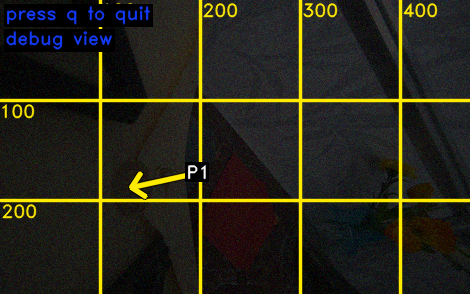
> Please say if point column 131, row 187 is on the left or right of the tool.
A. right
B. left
B. left
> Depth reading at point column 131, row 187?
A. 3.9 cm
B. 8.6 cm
B. 8.6 cm
